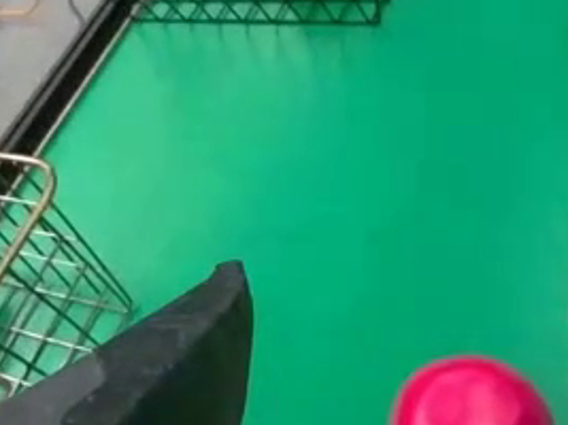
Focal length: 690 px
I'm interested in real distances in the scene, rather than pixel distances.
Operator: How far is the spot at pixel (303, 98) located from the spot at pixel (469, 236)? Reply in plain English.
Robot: The distance from the spot at pixel (303, 98) to the spot at pixel (469, 236) is 16.8 cm.
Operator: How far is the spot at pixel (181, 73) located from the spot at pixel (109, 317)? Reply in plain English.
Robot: The distance from the spot at pixel (181, 73) to the spot at pixel (109, 317) is 20.7 cm.
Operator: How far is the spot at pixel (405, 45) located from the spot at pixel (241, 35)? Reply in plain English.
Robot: The distance from the spot at pixel (405, 45) to the spot at pixel (241, 35) is 14.2 cm.
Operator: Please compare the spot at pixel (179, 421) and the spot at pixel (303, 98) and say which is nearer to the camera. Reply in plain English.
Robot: Looking at the spot at pixel (179, 421) and the spot at pixel (303, 98), the camera sits closer to the spot at pixel (179, 421).
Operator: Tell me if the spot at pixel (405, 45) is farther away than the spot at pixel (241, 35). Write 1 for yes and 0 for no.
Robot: 0
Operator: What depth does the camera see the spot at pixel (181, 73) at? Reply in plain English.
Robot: The spot at pixel (181, 73) has a depth from the camera of 54.4 cm.
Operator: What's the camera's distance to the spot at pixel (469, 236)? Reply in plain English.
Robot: The photo places the spot at pixel (469, 236) at a depth of 36.8 cm.
